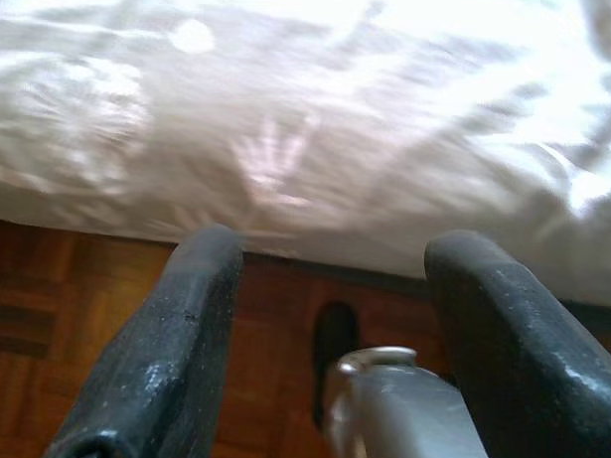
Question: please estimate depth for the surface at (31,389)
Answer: 717mm

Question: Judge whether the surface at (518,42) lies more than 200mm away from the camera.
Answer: Yes

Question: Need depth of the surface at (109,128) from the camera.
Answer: 272mm

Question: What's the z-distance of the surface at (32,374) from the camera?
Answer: 721mm

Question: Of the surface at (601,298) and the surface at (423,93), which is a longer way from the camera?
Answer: The surface at (601,298)

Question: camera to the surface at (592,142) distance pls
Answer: 245mm

